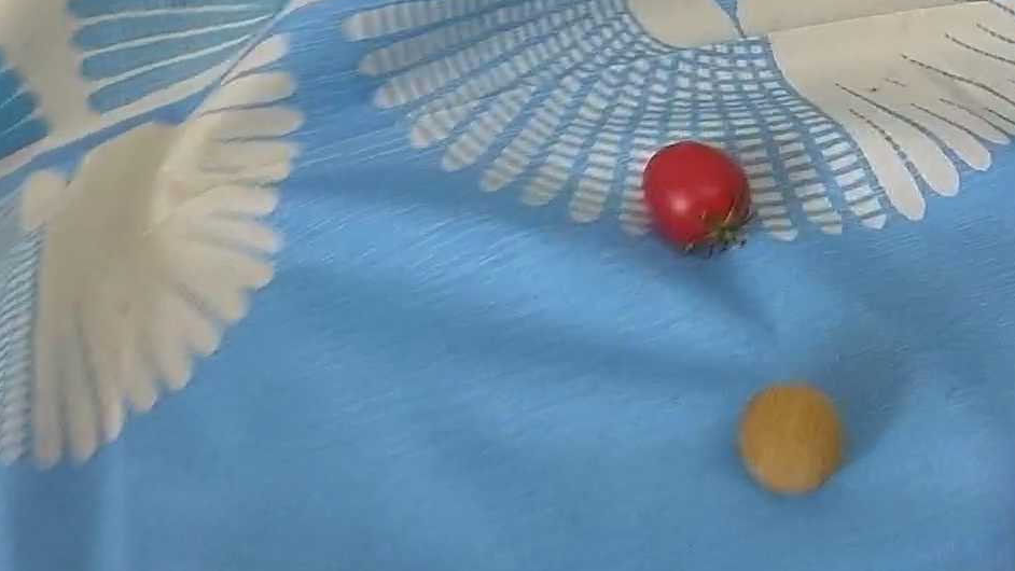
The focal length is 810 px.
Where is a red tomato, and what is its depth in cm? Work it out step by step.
Position in the image: (692, 189)
Endpoints: (696, 142), (696, 250)
Size in the image = 250 - 142 = 108 px
True size ≈ 3.2 cm
Distance from the camera = focal length × true size / size in the image = 810 × 3.2 / 108 = 24.0 cm
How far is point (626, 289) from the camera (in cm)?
23.0
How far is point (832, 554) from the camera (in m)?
0.188
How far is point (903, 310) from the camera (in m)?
0.216
